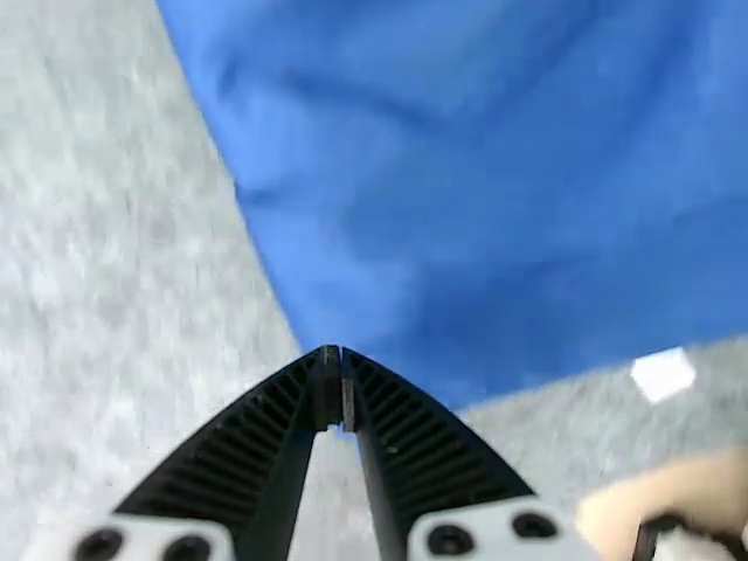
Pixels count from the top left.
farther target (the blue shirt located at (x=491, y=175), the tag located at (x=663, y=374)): the tag
